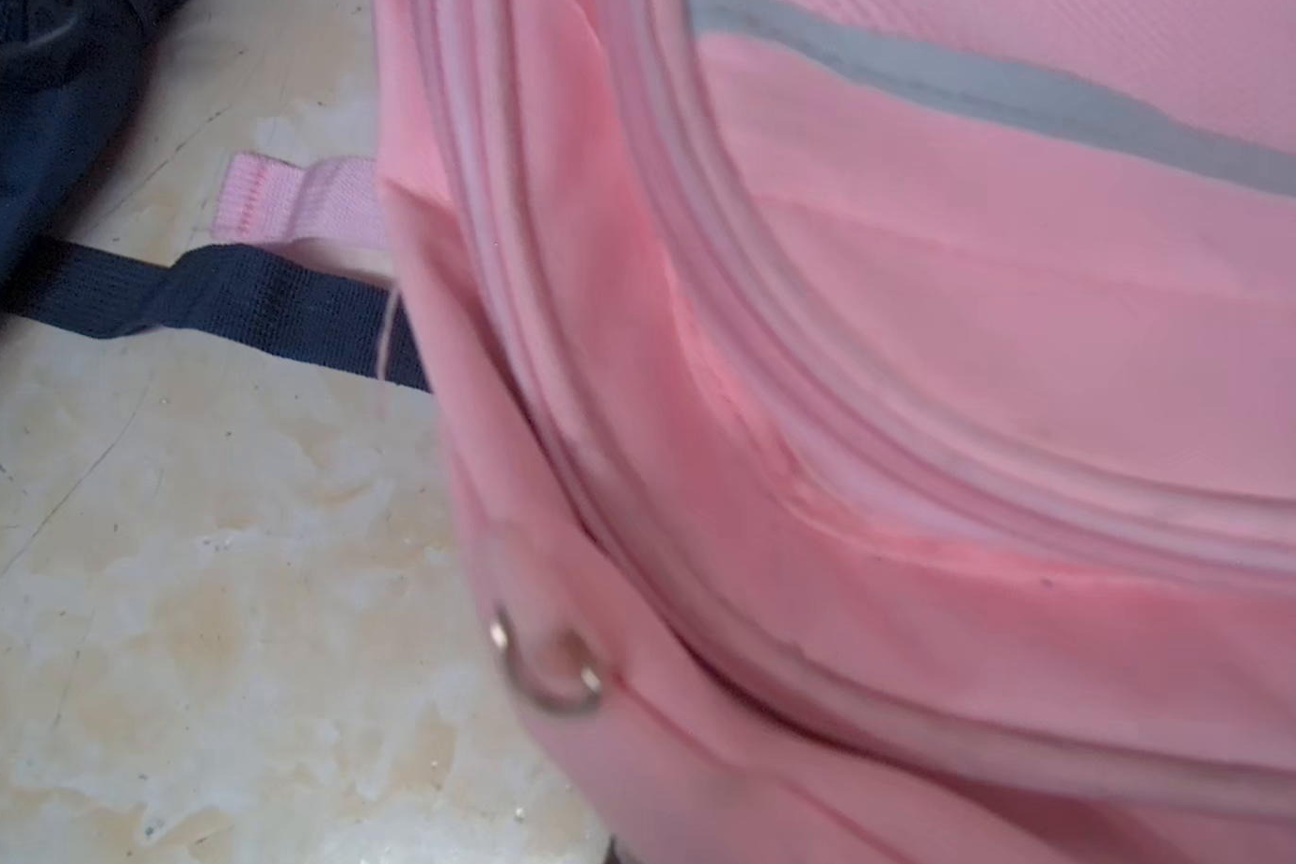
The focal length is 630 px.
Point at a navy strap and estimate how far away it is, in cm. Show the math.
Location: (223, 297)
Edges: (218, 336), (233, 245)
Size in pixels = sqrt((233 - 218)**2 + (336 - 245)**2) = 92 px
Real size ~ 2.4 cm
Distance = focal length * real size / size in pixels = 630 * 2.4 / 92 = 16.4 cm
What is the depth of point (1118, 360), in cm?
9.5
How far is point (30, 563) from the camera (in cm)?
18.3
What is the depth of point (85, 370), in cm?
19.0
